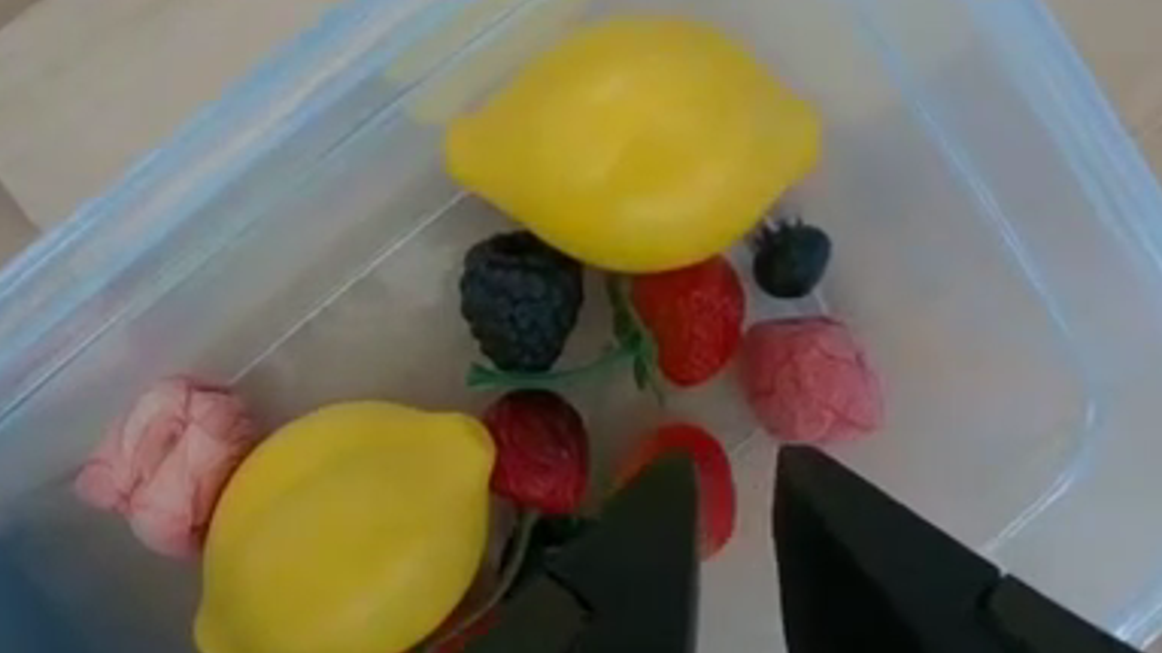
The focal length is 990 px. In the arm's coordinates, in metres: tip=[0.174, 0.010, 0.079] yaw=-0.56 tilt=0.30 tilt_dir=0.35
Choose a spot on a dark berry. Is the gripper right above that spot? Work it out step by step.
Dark berry: pixel (520, 277)
Spot straight below the gripper: (590, 366)
Offset right in the picture ~ -0.014 m
Offset up in the picture ~ 0.018 m
Picture right, in the arm's axes = (cos(yaw), sin(yaw)) = (cos(-0.56), sin(-0.56)) = (0.847, -0.531)
Picture up, in the arm's axes = (-sin(yaw), cos(yaw)) = (0.531, 0.847)
Move = offset right * picture right + offset up * picture up = -0.014 * (0.847, -0.531) + 0.018 * (0.531, 0.847) = (-0.002, 0.023) m
Goal = tip + move = (0.174, 0.010) + (-0.002, 0.023) = (0.172, 0.033) m
Length of the move = sqrt((-0.002)**2 + 0.023**2) = 0.023 m
Lined up (within 0.02 m)? 0.023 >= 0.02, so no
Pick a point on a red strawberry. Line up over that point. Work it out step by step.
Red strawberry: pixel (538, 478)
Spot straight below the gripper: (590, 366)
Offset right in the picture ~ -0.011 m
Offset up in the picture ~ -0.018 m
Picture right, in the arm's axes = (cos(yaw), sin(yaw)) = (cos(-0.56), sin(-0.56)) = (0.847, -0.531)
Picture up, in the arm's axes = (-sin(yaw), cos(yaw)) = (0.531, 0.847)
Move = offset right * picture right + offset up * picture up = -0.011 * (0.847, -0.531) + (-0.018) * (0.531, 0.847) = (-0.019, -0.009) m
Goal = tip + move = (0.174, 0.010) + (-0.019, -0.009) = (0.155, 0.001) m
Length of the move = sqrt((-0.019)**2 + (-0.009)**2) = 0.021 m
Lined up before moving (within 0.02 m)? 0.021 >= 0.02, so no
